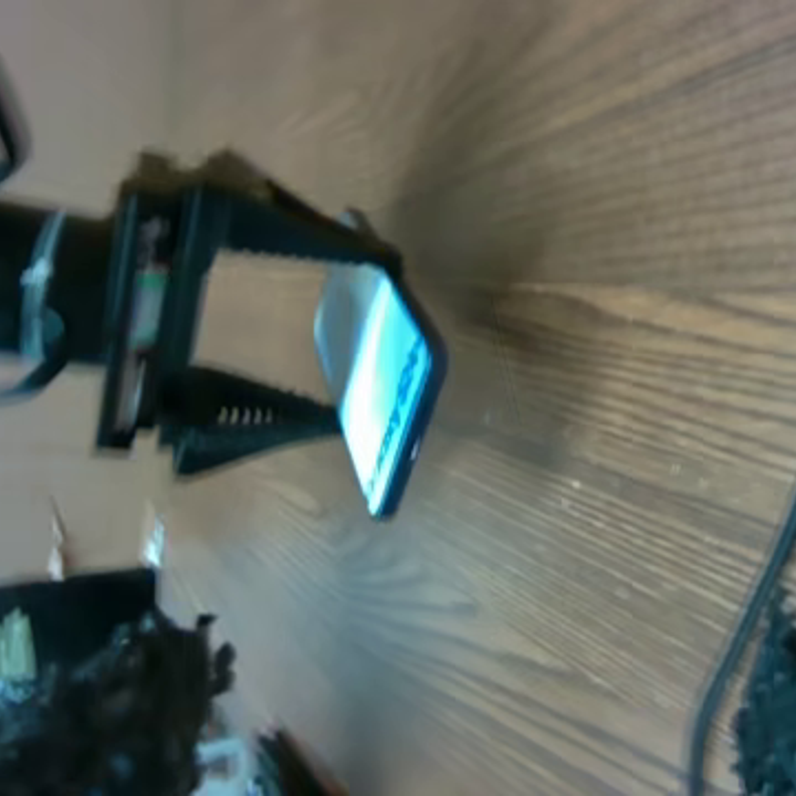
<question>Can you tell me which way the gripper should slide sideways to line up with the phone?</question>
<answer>left</answer>
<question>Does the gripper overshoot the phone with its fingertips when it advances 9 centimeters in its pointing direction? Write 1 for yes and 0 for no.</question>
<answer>0</answer>
